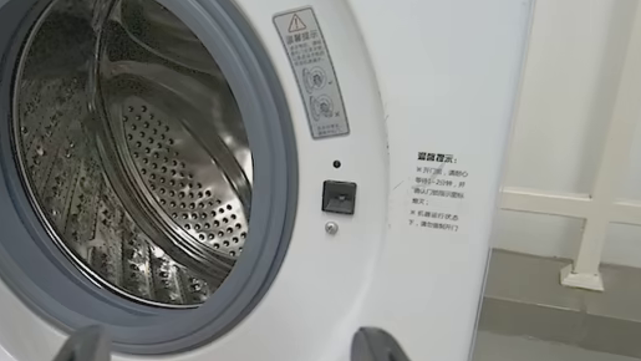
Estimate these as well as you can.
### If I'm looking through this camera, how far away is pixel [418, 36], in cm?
37.2

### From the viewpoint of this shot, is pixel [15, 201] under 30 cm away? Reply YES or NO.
NO.

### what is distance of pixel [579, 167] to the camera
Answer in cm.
139.7

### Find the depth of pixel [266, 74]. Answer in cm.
41.9

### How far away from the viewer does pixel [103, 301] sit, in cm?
56.1

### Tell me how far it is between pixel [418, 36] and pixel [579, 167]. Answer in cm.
113.0

